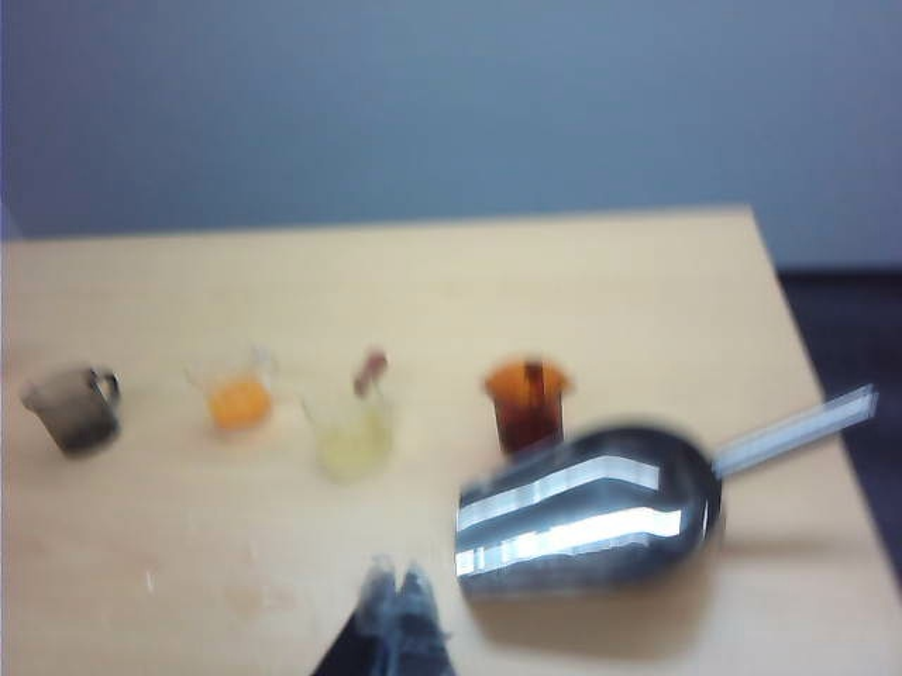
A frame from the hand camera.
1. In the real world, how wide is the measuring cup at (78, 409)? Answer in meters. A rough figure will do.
About 0.08 m.
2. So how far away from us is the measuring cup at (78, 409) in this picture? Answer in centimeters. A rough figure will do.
About 57 cm.
